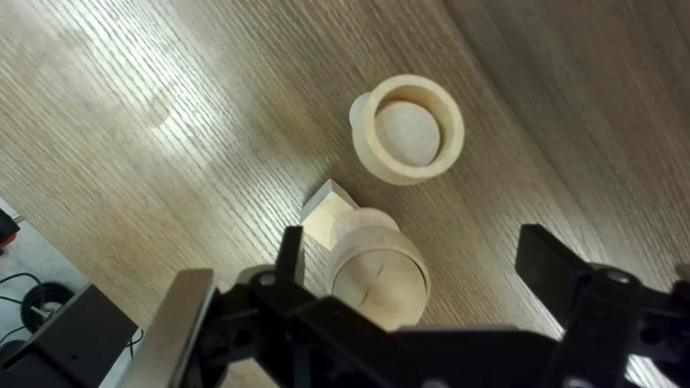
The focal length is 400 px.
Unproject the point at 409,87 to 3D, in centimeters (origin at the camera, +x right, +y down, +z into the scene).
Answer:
(2.4, -4.2, 15.3)

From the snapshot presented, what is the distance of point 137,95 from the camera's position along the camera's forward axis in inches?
9.15

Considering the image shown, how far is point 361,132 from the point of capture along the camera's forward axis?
14.7 centimetres

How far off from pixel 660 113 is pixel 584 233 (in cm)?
9.0

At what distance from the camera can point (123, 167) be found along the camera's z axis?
24.5cm

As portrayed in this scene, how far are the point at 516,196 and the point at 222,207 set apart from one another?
0.20 meters

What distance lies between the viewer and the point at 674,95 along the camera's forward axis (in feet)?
0.83

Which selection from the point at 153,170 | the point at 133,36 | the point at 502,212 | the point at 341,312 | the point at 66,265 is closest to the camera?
the point at 341,312

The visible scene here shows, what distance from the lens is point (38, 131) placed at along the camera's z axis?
0.23 meters

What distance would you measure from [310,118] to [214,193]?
78 millimetres

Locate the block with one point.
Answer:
(326, 212)

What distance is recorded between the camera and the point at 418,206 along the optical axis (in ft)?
0.87

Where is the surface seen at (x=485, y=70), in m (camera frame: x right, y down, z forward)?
(0.084, -0.076, 0.239)

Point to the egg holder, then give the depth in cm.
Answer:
[378,286], 16.5 cm

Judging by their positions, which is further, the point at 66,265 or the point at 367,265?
the point at 66,265

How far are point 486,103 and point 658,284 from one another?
0.20 metres

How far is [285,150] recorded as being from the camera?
247mm

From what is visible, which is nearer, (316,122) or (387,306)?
(387,306)

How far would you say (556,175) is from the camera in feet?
0.86
